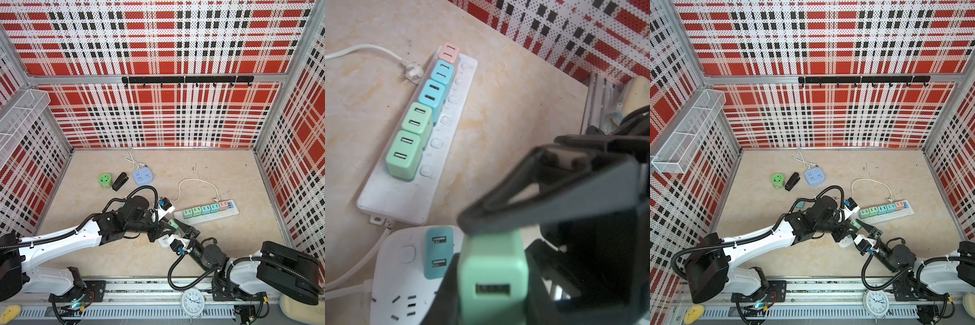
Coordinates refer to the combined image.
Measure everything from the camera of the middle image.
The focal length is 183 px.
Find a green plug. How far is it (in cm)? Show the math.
Position in the image: (492, 270)
Opposite edges: (457, 277), (528, 277)
Span in the image = 528 - 457 = 71 px
Actual span ≈ 2.6 cm
Depth = focal length * actual span / span in the image = 183 * 2.6 / 71 = 6.7 cm
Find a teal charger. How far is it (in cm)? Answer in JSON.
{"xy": [438, 253], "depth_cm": 16.7}
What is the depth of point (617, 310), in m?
0.093
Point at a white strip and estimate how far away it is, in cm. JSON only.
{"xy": [402, 276], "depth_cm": 18.8}
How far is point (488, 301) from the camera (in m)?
0.066
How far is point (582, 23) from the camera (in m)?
0.456
